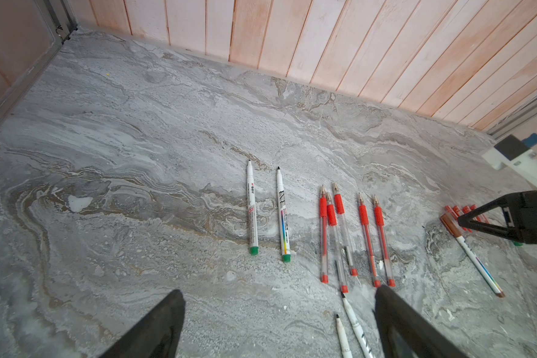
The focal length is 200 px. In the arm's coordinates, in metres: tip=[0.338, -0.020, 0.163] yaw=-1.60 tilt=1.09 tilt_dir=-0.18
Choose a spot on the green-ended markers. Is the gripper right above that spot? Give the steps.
Green-ended markers: pixel (252, 210)
Spot straight below the gripper: (236, 318)
Error right in the picture ≈ 0.008 m
Error up in the picture ≈ 0.112 m
Picture right, in the arm's axes = (cos(yaw), sin(yaw)) = (cos(-1.60), sin(-1.60)) = (-0.029, -1.000)
Picture up, in the arm's axes = (-sin(yaw), cos(yaw)) = (1.000, -0.029)
Move = error right × picture right + error up × picture up = 0.008 × (-0.029, -1.000) + 0.112 × (1.000, -0.029) = (0.112, -0.011) m
Target = tip + move = (0.338, -0.020) + (0.112, -0.011) = (0.450, -0.031) m
Distance to move = √(0.112² + (-0.011)²) = 0.113 m
Lined up (within 0.02 m)? 0.113 ≥ 0.02, so no
